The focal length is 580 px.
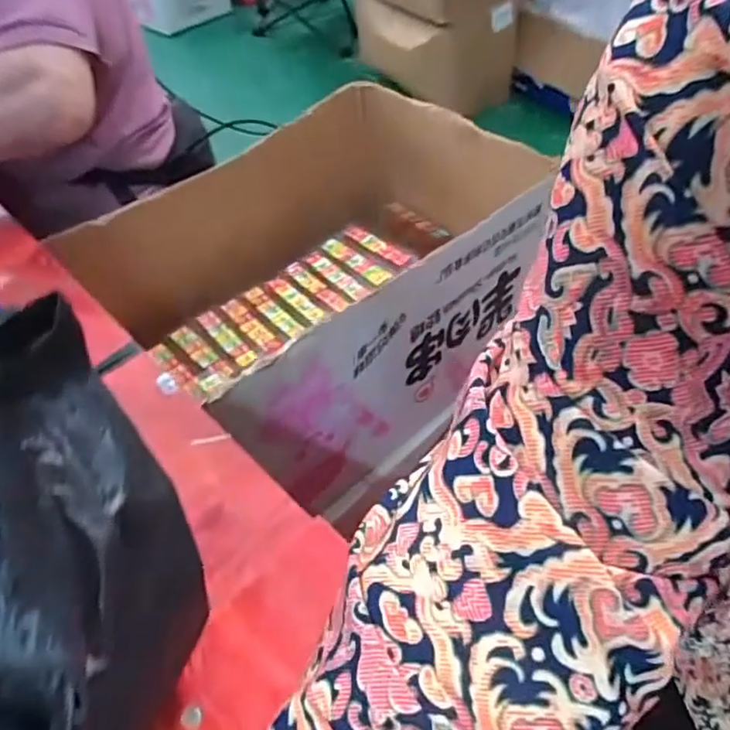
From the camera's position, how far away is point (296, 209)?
93.9cm

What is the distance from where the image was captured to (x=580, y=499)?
118mm

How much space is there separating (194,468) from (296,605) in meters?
0.122

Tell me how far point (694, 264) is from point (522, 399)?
4.3 centimetres

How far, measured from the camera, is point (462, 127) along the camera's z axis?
82.0cm

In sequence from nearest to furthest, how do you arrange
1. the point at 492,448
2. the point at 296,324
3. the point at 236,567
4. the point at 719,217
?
the point at 719,217
the point at 492,448
the point at 236,567
the point at 296,324

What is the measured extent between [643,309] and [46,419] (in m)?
0.217

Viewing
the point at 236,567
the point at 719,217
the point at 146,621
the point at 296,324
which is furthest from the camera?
the point at 296,324

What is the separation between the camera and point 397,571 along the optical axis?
13.6cm

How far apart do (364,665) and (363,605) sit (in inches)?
0.52

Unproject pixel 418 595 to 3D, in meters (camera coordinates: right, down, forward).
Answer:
(0.012, 0.051, 0.130)

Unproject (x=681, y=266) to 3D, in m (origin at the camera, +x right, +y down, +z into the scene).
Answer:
(0.060, -0.019, 0.110)

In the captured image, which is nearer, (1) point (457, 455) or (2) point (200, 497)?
(1) point (457, 455)

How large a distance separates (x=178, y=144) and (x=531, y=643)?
2.912 ft

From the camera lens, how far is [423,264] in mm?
604

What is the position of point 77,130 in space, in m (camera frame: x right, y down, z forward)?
(-0.296, -0.242, 0.598)

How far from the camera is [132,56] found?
754mm

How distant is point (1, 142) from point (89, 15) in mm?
186

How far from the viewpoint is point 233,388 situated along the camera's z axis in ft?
1.669

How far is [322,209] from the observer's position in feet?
3.122

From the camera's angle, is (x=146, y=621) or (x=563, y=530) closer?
(x=563, y=530)

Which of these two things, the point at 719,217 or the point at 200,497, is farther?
the point at 200,497

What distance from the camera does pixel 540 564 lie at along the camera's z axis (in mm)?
115
